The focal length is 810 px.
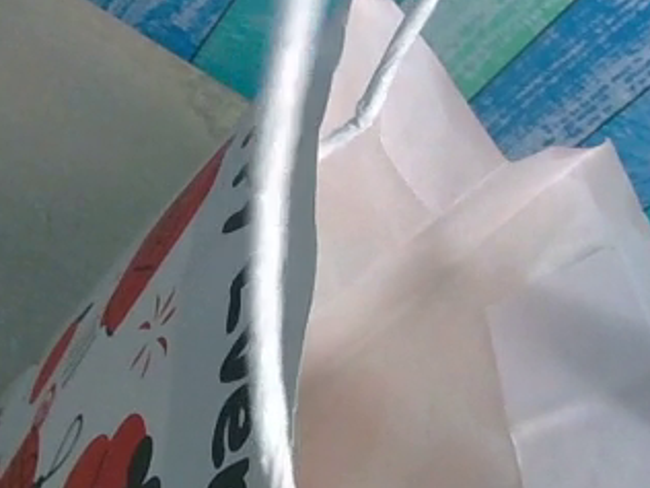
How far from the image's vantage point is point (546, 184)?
0.777ft

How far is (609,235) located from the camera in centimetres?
21.8

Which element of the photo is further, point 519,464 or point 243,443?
point 519,464

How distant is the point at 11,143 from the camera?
0.446m

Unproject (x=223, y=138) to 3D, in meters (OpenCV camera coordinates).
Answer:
(-0.072, -0.073, 0.570)

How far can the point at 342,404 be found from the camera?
0.893ft

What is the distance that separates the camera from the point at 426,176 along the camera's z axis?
0.770 ft

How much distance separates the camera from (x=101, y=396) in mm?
169

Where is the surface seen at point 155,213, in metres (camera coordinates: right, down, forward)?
(-0.104, -0.019, 0.488)

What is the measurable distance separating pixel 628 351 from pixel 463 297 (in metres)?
0.056

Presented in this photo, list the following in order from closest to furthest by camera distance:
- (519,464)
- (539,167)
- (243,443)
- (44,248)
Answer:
(243,443)
(519,464)
(539,167)
(44,248)

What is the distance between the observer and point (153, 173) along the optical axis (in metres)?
0.506

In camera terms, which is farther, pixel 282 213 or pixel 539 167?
pixel 539 167

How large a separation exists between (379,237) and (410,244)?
0.011m

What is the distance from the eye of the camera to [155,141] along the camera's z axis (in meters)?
0.525

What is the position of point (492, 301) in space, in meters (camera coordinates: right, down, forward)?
(0.048, 0.017, 0.237)

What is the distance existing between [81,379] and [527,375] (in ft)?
0.384

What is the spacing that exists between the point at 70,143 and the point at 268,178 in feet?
1.224

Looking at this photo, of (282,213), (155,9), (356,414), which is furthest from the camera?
(155,9)

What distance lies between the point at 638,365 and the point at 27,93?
0.394 m

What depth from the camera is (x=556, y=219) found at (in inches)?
9.12
